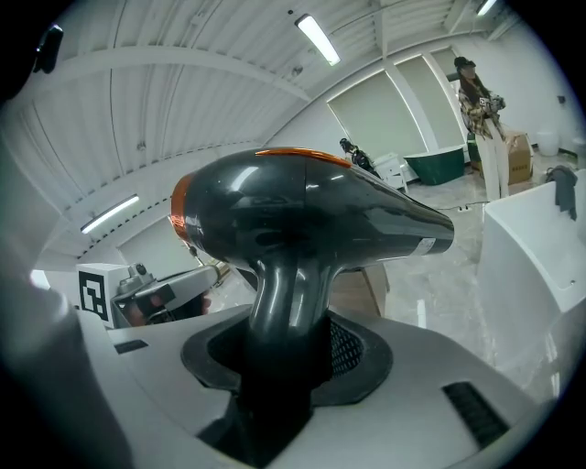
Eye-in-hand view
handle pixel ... column 286, row 301
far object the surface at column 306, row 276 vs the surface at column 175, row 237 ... The surface at column 175, row 237
